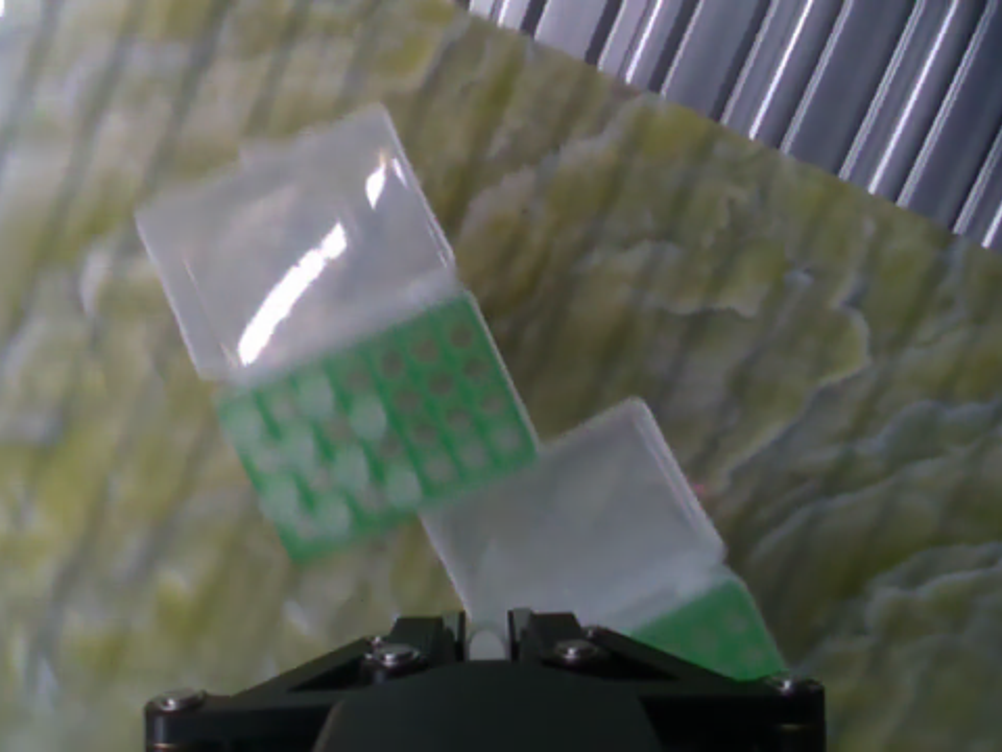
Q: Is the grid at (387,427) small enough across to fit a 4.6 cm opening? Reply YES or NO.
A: NO
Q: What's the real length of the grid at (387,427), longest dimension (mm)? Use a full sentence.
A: Physically, the grid at (387,427) is about 118 mm in length.
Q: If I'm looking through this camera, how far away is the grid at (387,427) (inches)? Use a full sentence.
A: From where the picture was taken, the grid at (387,427) is about 16.2 in away.
